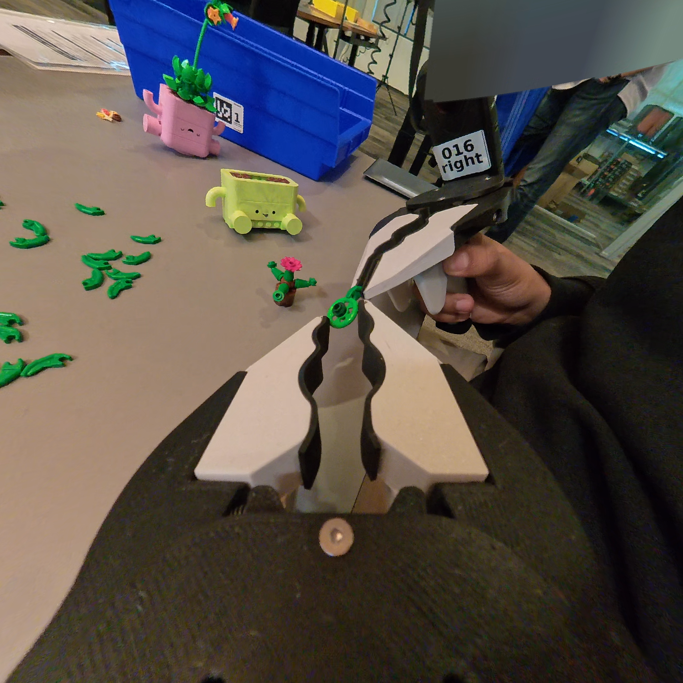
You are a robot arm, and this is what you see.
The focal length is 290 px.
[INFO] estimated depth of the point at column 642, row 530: 116 millimeters.
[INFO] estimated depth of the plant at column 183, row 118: 294 millimeters.
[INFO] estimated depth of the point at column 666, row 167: 3630 millimeters.
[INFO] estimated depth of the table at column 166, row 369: 166 millimeters.
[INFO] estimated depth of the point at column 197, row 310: 198 millimeters.
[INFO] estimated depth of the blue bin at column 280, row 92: 325 millimeters.
